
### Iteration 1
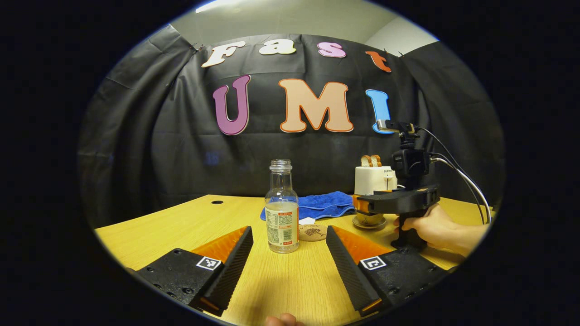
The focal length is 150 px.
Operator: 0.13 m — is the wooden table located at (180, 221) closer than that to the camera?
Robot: Nope
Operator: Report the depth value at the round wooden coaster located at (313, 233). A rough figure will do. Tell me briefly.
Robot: 0.30 m, roughly.
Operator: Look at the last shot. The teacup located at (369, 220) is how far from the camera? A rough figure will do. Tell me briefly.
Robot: About 0.28 m.

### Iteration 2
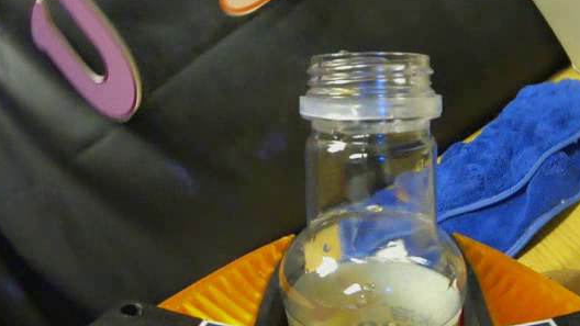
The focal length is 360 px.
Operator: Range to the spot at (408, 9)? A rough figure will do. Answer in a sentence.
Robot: The depth is 0.38 m.
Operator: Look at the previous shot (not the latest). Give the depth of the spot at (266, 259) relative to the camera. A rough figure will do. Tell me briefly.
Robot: 0.21 m.
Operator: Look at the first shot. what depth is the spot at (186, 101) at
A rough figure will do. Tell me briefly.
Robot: Looks like 0.62 m.

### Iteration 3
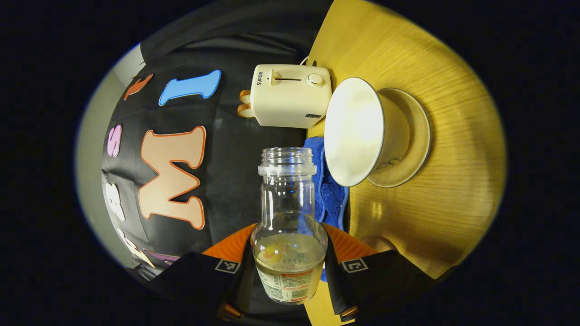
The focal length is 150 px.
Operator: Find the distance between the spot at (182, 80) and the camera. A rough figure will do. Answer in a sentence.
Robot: Its depth is about 0.37 m.
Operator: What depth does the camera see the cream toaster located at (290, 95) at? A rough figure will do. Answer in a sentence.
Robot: It's 0.22 m away.
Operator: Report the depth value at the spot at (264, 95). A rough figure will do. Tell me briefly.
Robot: Around 0.22 m.
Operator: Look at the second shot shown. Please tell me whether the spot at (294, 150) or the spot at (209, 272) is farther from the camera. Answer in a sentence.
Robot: It's the spot at (209, 272).
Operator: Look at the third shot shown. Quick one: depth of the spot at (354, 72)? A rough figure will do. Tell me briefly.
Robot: Close to 0.16 m.
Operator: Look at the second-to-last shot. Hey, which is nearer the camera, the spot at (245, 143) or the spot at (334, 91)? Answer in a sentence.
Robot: The spot at (334, 91) sits closer.
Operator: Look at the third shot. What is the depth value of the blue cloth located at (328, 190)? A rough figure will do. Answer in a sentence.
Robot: The camera is 0.22 m from the blue cloth located at (328, 190).
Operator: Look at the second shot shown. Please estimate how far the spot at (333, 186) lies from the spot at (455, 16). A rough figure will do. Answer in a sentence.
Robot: That's roughly 0.40 m.
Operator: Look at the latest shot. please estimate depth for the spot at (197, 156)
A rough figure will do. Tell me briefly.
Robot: Somewhere near 0.38 m.
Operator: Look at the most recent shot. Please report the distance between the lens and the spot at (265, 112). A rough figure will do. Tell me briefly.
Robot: Looks like 0.26 m.
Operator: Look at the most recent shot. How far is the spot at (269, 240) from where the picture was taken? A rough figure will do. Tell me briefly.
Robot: About 0.08 m from the camera.
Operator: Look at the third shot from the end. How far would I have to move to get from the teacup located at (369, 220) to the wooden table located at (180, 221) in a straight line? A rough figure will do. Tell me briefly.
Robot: Around 0.53 m.
